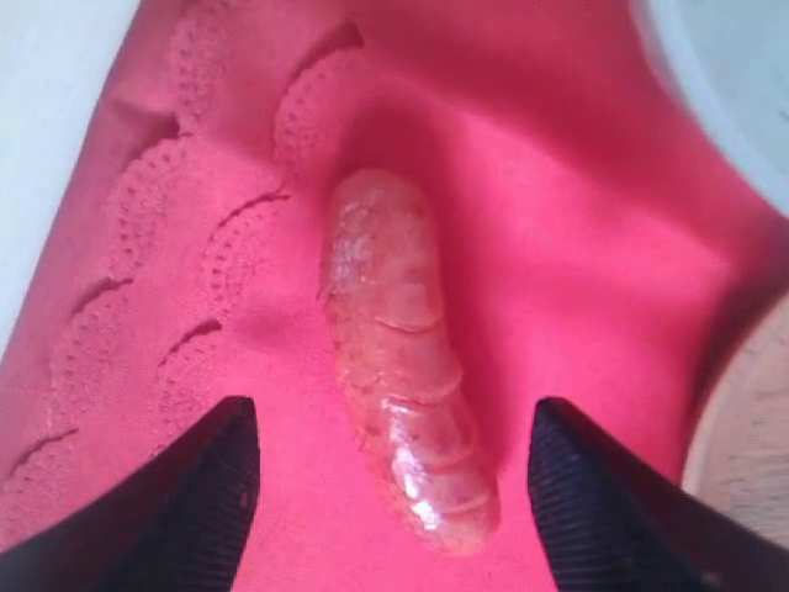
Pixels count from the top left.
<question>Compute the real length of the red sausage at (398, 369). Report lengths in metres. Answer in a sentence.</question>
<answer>End to end, the red sausage at (398, 369) spans about 0.09m.</answer>
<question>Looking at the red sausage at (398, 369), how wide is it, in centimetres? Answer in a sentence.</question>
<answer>The real width of the red sausage at (398, 369) is roughly 3cm.</answer>
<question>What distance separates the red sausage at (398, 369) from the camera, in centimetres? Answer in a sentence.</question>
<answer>The red sausage at (398, 369) appears at a camera distance of 13cm.</answer>
